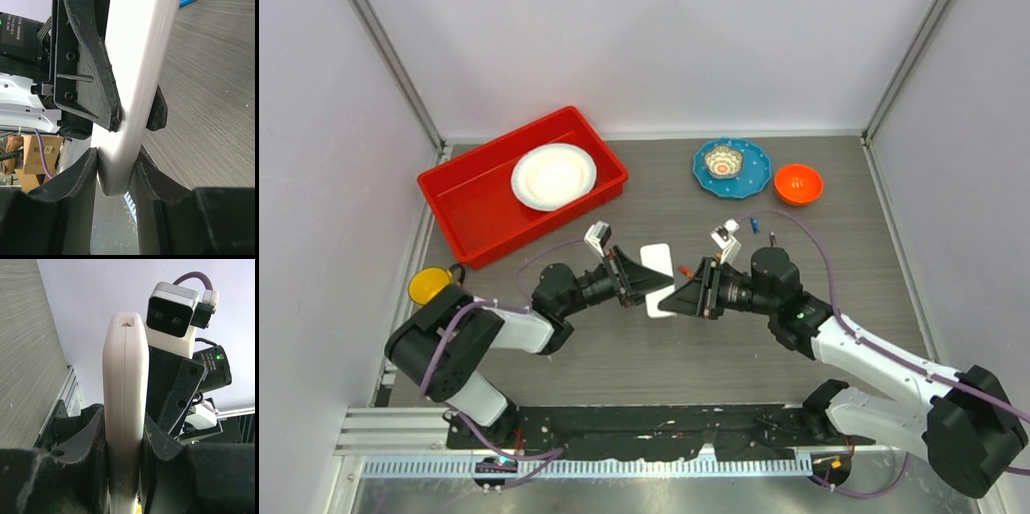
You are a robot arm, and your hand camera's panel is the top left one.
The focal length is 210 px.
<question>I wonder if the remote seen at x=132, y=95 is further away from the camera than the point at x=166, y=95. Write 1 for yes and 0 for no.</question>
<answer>0</answer>
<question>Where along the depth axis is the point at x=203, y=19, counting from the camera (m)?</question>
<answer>I'd estimate 0.320 meters.</answer>
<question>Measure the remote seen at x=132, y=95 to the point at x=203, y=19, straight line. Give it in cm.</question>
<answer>The distance is about 29.0 centimeters.</answer>
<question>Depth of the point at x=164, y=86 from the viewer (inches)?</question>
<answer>The depth is 15.1 inches.</answer>
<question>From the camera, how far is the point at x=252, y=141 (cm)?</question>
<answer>Looks like 24.4 centimeters.</answer>
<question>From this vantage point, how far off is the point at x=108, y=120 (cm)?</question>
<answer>10.6 centimeters, roughly.</answer>
